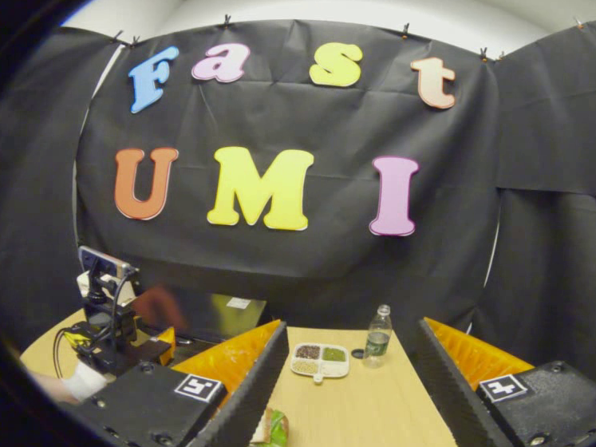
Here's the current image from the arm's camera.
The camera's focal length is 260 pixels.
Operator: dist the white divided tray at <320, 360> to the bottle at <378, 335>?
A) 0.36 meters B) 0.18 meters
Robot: B
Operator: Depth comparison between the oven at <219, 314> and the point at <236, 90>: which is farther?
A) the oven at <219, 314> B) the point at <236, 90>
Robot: B
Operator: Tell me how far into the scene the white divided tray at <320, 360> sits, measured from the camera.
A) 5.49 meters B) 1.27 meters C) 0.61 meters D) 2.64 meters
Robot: C
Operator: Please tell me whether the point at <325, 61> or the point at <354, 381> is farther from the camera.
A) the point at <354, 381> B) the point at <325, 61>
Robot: B
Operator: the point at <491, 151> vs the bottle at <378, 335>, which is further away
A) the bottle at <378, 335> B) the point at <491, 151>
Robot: B
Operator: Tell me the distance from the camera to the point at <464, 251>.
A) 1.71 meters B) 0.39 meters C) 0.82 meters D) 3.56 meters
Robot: C
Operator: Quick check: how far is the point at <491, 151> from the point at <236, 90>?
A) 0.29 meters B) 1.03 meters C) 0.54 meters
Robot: B
